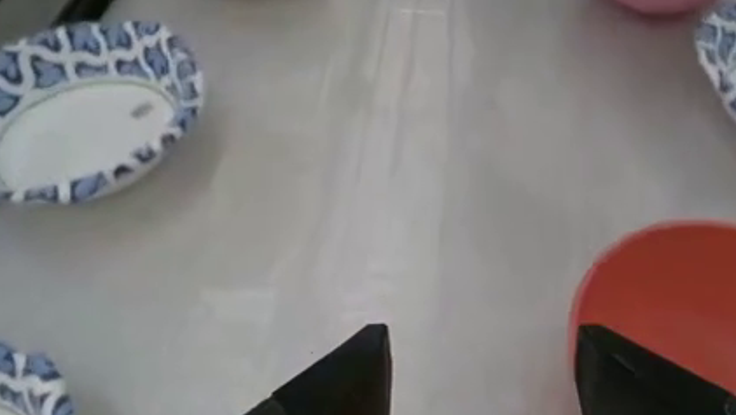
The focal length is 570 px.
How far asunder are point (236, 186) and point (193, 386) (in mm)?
147

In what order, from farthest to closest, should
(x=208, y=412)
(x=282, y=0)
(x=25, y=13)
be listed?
(x=25, y=13) > (x=282, y=0) > (x=208, y=412)

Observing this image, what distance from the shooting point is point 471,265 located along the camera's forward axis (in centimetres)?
36.0

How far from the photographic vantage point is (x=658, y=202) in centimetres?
37.5

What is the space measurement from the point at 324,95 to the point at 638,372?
415 millimetres

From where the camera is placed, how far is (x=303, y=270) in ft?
1.22

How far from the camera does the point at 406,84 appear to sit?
469mm

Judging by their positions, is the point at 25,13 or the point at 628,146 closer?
the point at 628,146

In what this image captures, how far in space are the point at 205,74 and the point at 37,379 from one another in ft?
0.93

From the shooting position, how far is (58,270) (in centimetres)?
38.9

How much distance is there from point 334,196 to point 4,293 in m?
0.22

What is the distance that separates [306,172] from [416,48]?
160 mm

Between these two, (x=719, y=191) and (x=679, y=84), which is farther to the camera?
(x=679, y=84)

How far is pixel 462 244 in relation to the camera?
0.37 meters

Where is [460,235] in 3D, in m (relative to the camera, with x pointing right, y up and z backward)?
(0.062, -0.019, -0.375)

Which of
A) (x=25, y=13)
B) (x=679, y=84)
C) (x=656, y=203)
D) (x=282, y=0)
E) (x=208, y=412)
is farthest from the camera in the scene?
(x=25, y=13)

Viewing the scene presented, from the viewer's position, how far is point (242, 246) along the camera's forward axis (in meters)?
0.39

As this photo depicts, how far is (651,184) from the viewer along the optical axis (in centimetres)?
38.4

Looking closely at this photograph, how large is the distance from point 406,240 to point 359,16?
0.25 m

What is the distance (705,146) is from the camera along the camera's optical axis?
0.40 m

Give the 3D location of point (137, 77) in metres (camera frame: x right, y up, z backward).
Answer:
(-0.183, 0.103, -0.485)

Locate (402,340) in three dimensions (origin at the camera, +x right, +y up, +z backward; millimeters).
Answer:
(21, -79, -333)

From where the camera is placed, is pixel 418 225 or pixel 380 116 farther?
pixel 380 116
